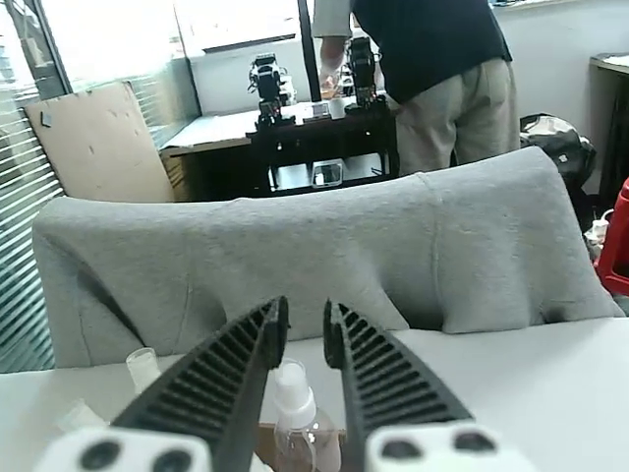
breadth of the translucent cap at (296, 403) (cm): 2.1
the bottle at (307, 435) to the translucent cap at (296, 403) dist (cm): 2.5
